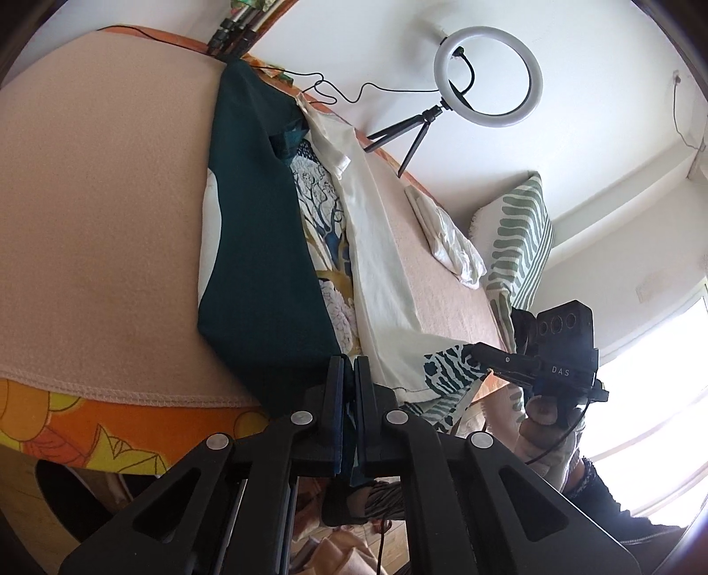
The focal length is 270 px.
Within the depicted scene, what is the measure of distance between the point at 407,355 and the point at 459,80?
0.672 metres

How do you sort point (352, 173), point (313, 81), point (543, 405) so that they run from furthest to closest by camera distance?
point (313, 81) → point (352, 173) → point (543, 405)

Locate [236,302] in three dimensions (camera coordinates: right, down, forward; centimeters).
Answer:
(-7.0, 0.6, 15.9)

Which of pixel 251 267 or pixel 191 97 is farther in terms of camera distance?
pixel 191 97

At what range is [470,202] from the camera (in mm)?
927

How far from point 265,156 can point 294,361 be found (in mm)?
204

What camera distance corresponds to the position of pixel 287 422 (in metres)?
0.075

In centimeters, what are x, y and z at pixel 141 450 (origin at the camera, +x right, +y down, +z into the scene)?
(-10.4, 7.8, 8.9)

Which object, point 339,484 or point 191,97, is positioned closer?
point 191,97

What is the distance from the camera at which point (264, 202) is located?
0.217 metres

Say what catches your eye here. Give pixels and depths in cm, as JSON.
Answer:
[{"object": "garment", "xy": [265, 275], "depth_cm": 18.6}]

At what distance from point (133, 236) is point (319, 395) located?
152 millimetres

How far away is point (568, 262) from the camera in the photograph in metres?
1.270

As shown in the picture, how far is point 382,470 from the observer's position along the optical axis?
6.3 centimetres

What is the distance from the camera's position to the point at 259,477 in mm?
52

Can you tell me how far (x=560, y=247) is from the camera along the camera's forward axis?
3.701ft

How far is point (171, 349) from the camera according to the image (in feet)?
0.415

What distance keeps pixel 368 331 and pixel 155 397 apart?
17.9 cm
